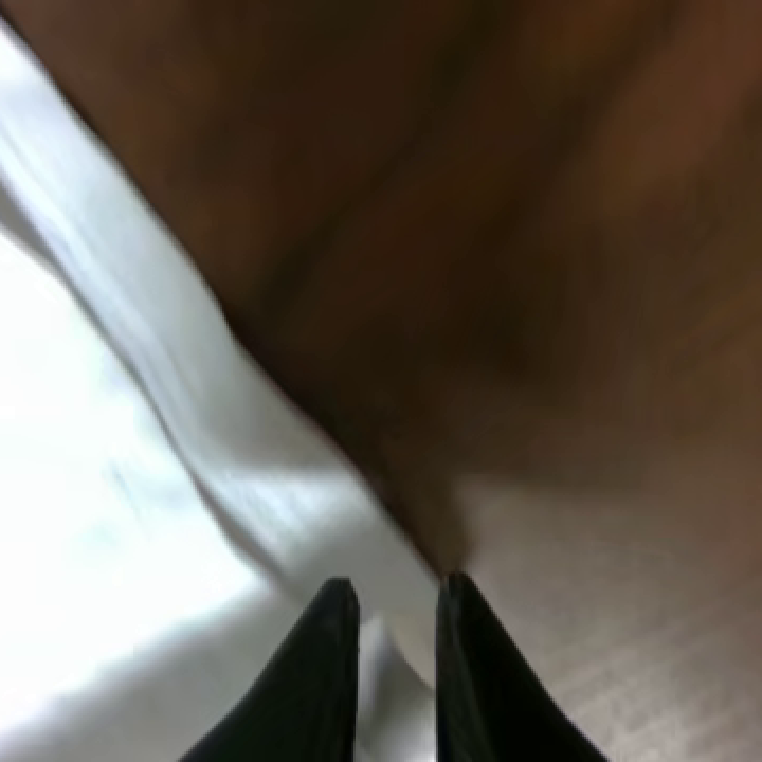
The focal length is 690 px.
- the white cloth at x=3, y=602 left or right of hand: left
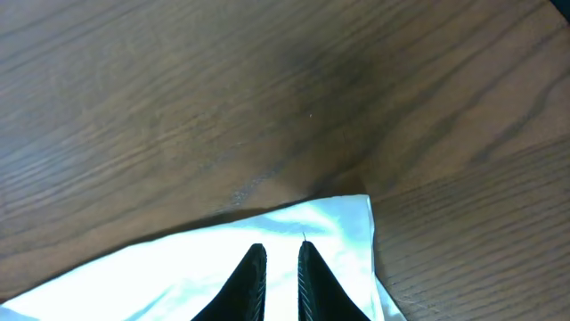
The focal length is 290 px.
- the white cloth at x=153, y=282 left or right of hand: left
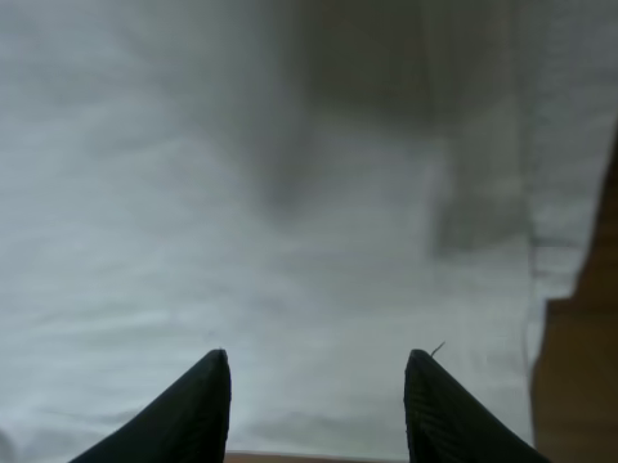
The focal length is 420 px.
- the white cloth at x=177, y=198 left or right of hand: left
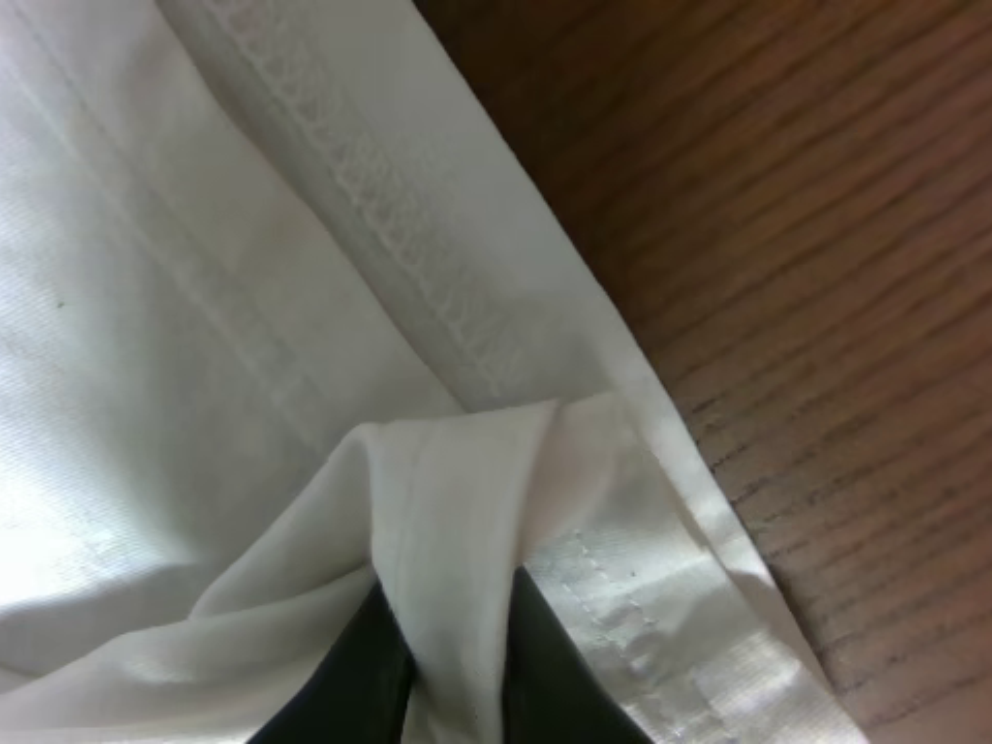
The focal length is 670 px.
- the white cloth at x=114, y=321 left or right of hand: left
